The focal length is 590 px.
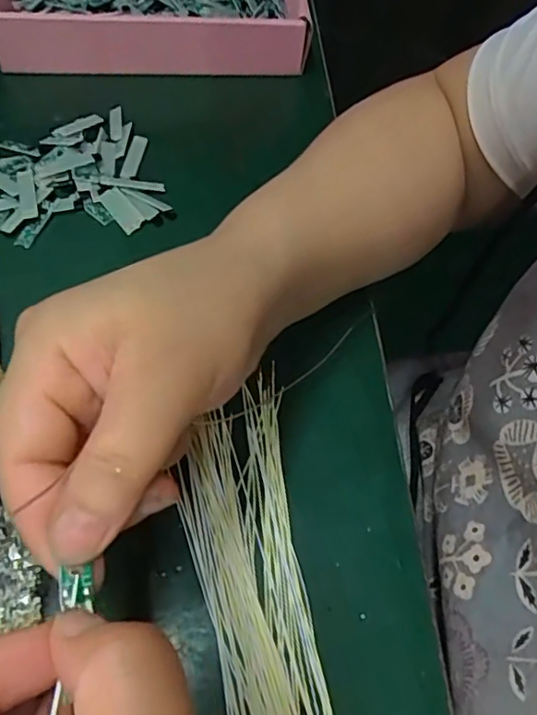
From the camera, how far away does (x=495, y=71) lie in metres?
0.277

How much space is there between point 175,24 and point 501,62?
220 millimetres

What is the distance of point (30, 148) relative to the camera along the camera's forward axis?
0.349 m

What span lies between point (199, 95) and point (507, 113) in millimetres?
226

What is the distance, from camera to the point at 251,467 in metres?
0.244

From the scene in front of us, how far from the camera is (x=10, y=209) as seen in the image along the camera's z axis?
319 millimetres

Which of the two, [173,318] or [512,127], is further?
[512,127]

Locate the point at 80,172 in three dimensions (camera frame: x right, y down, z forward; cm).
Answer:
(-10.7, -10.6, 33.3)

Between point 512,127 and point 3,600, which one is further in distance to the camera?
point 512,127

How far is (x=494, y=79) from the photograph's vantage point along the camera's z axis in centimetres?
27.7

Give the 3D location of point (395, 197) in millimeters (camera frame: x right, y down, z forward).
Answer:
(58, -73, 266)

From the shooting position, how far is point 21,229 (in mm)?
311

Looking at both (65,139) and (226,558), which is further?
(65,139)

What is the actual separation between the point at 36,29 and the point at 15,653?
0.381 metres

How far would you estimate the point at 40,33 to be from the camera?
378mm

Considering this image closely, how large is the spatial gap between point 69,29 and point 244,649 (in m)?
0.384

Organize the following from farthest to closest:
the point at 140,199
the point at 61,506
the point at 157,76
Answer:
the point at 157,76, the point at 140,199, the point at 61,506

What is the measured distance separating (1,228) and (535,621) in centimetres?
30.2

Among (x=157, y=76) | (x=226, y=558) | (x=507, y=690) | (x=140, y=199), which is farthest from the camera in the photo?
(x=157, y=76)

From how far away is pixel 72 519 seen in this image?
6.07 inches

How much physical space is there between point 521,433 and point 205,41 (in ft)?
1.072

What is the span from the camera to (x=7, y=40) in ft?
1.231

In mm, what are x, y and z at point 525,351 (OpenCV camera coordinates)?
(98, -3, 224)
